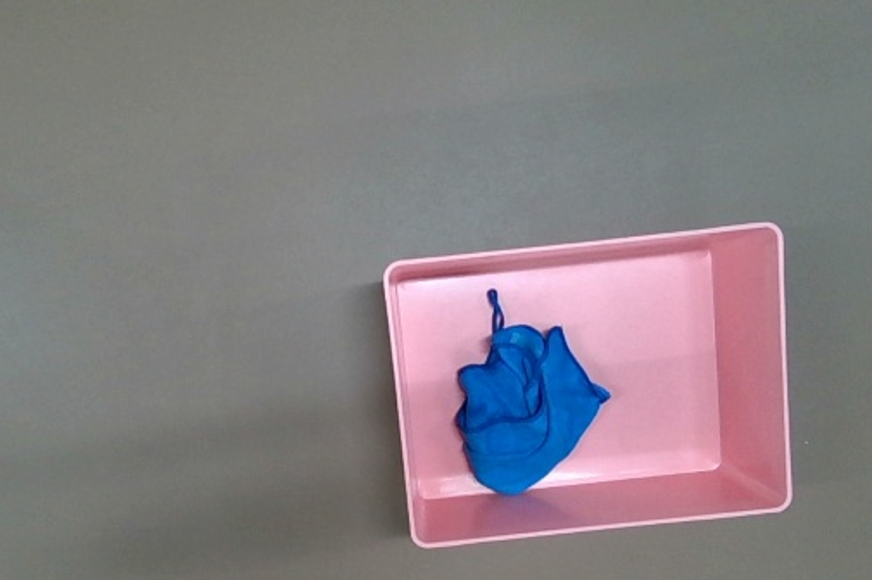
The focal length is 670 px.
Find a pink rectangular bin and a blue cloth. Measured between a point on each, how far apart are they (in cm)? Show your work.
Pink rectangular bin: pixel (670, 318), depth ≈ 63.5 cm
Blue cloth: pixel (532, 399), depth ≈ 61.5 cm
Offset across the image ≈ 15.7 cm
Depth offset = 63.5 - 61.5 = 2.0 cm
Distance = sqrt(offset across the image^2 + depth offset^2) = sqrt(15.7^2 + 2.0^2) = 15.8 cm
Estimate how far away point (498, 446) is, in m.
0.62
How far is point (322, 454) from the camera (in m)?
0.66
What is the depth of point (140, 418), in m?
0.66
